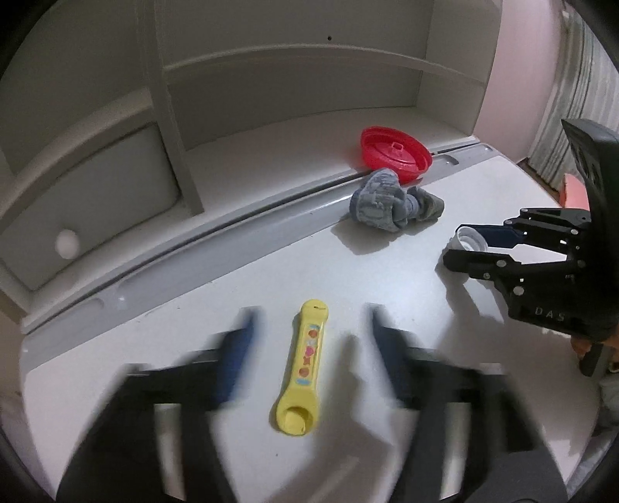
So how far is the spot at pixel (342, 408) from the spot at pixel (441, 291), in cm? 8.7 cm.
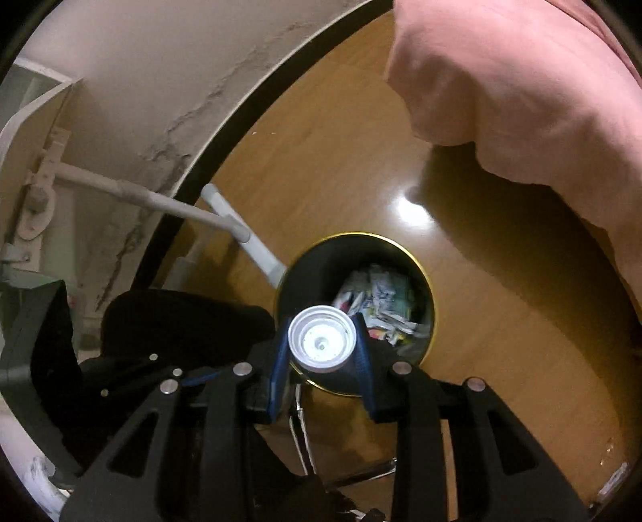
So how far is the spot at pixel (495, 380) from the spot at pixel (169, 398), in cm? 53.6 cm.
